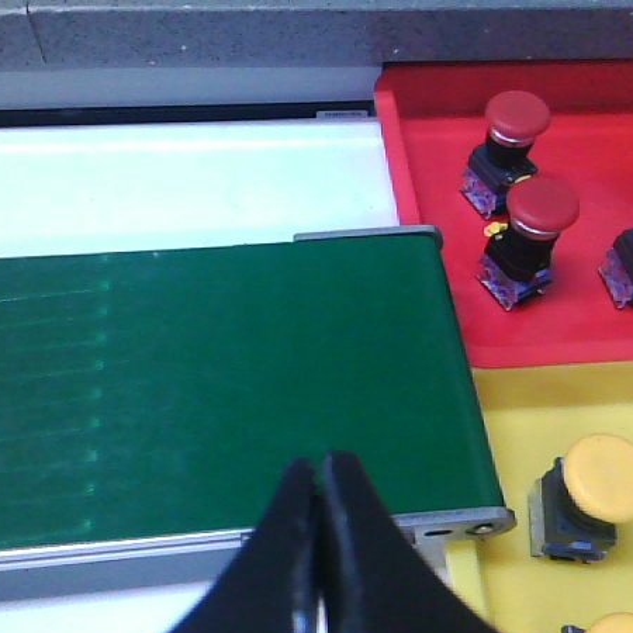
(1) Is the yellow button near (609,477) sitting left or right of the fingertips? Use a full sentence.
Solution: Horizontally, the yellow button near (609,477) is offset from the gripper to the right.
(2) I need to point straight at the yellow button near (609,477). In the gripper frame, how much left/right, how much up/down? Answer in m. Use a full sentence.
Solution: To center the yellow button near (609,477) on the tool axis, the gripper moves 0.115m right and 0.088m down.
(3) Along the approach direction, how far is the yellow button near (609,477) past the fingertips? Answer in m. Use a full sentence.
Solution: Depth-wise, along the approach, the yellow button near (609,477) lies in front of the fingers by 0.147m.
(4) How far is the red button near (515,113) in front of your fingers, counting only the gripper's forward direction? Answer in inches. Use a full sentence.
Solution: The fingertips would draw level with the red button near (515,113) after a forward move of 12.9in.
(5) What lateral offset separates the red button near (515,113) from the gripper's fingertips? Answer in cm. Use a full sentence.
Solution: To line the gripper up with the red button near (515,113), it needs to move 11.1cm right.
